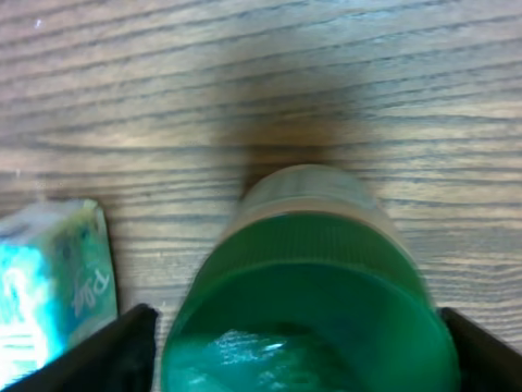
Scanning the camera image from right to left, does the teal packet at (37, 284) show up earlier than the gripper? No.
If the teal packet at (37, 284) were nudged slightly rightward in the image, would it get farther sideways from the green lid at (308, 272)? No.
